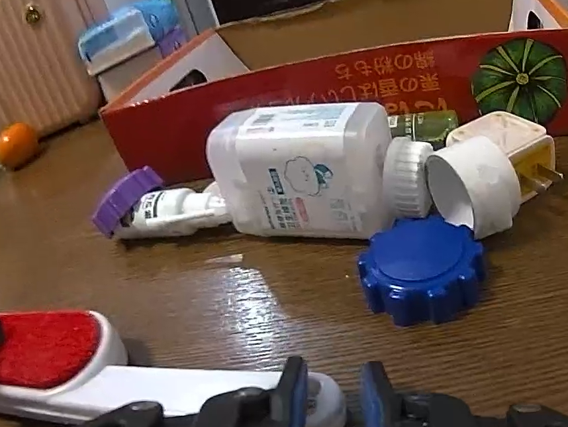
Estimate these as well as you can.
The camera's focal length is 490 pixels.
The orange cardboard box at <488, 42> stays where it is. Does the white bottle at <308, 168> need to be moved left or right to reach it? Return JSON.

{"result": "right"}

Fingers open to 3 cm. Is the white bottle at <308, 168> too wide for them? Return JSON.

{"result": true}

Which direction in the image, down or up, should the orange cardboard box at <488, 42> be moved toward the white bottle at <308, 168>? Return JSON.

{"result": "down"}

